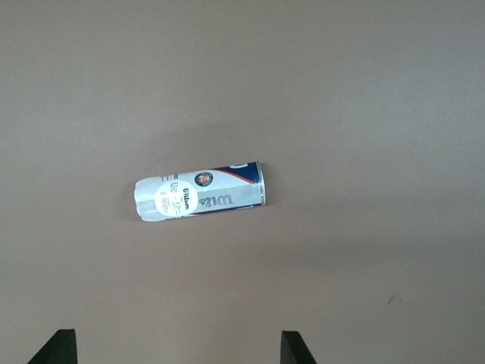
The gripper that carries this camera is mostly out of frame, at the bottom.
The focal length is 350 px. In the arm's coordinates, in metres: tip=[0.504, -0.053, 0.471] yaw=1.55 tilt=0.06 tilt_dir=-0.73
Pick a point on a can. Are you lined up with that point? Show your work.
Can: pixel (234, 186)
Going straight down, the gripper lands at: (205, 218)
Error right in the image ≈ 0.050 m
Error up in the image ≈ 0.061 m
Image right, in the arm's axes = (cos(yaw), sin(yaw)) = (cos(1.55), sin(1.55)) = (0.021, 1.000)
Image up, in the arm's axes = (-sin(yaw), cos(yaw)) = (-1.000, 0.021)
Move = error right × image right + error up × image up = 0.050 × (0.021, 1.000) + 0.061 × (-1.000, 0.021) = (-0.060, 0.051) m
Target = tip + move = (0.504, -0.053) + (-0.060, 0.051) = (0.444, -0.002) m
Distance to move = √((-0.060)² + 0.051²) = 0.079 m
Lined up (within 0.02 m)? 0.079 ≥ 0.02, so no
